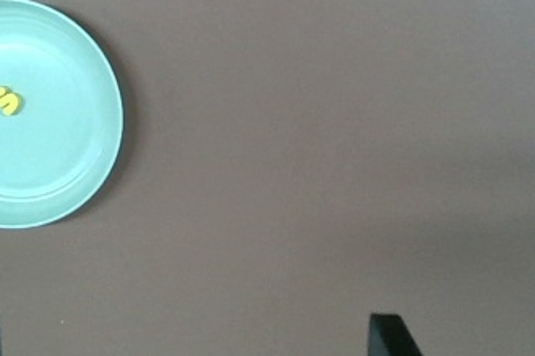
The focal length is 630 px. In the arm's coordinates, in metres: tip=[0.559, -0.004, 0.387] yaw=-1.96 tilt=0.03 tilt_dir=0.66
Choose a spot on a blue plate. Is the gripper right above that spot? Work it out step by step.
Blue plate: pixel (20, 170)
Where the gripper would land: (227, 124)
Offset right in the picture ≈ -0.184 m
Offset up in the picture ≈ -0.039 m
Picture right, in the arm's axes = (cos(yaw), sin(yaw)) = (cos(-1.96), sin(-1.96)) = (-0.379, -0.925)
Picture up, in the arm's axes = (-sin(yaw), cos(yaw)) = (0.925, -0.379)
Move = offset right × picture right + offset up × picture up = -0.184 × (-0.379, -0.925) + (-0.039) × (0.925, -0.379) = (0.034, 0.185) m
Goal = tip + move = (0.559, -0.004) + (0.034, 0.185) = (0.593, 0.181) m
Distance to move = √(0.034² + 0.185²) = 0.188 m
Lined up (within 0.02 m)? 0.188 ≥ 0.02, so no
